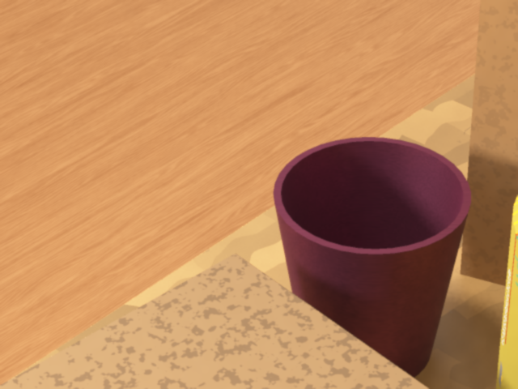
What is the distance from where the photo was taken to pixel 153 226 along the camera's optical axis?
189.9cm

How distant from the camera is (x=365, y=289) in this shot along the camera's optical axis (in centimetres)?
59.4

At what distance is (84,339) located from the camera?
55.7 cm

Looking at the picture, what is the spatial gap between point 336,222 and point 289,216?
0.059 m

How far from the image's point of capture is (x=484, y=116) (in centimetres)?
64.3

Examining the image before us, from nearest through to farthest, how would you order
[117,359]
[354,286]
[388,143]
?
[117,359]
[354,286]
[388,143]

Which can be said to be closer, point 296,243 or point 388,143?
point 296,243

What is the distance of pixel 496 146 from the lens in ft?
2.127

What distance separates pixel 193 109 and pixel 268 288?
1537 mm

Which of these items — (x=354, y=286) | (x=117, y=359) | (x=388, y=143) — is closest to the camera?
(x=117, y=359)

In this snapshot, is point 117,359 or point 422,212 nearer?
point 117,359

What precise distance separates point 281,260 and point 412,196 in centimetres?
8.6

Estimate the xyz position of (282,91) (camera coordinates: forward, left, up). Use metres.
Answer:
(2.137, -0.033, 0.140)

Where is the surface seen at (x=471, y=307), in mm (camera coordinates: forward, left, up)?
(677, -92, -49)

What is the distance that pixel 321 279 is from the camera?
1.965 feet

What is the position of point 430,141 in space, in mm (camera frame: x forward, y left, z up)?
(779, -86, 26)

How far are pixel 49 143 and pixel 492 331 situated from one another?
1437 mm

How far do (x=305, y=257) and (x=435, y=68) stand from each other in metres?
1.610

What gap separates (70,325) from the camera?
1755 millimetres

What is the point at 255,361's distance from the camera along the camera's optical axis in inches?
21.48

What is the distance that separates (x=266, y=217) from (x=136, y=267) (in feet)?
3.666

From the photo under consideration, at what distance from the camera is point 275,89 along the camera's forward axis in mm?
2142
